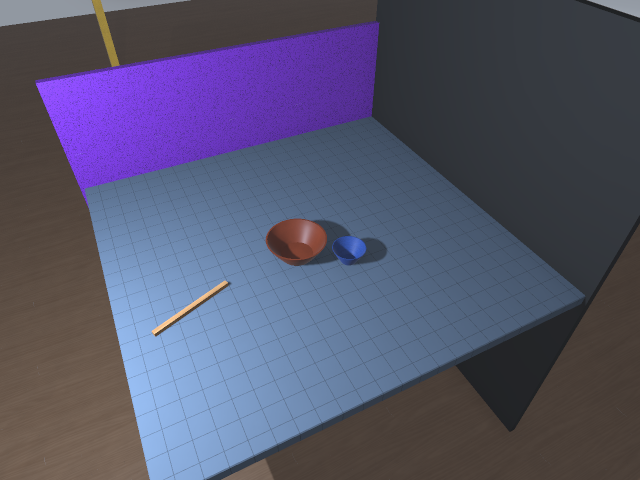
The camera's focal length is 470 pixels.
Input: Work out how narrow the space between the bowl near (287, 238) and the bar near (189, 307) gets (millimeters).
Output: Approximately 122 millimeters.
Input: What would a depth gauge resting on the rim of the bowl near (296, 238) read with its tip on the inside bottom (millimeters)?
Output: Approximately 50 millimeters.
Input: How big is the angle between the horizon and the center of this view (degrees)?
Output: Approximately 43°.
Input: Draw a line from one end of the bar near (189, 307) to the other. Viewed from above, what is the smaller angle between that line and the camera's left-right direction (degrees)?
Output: Approximately 47°.
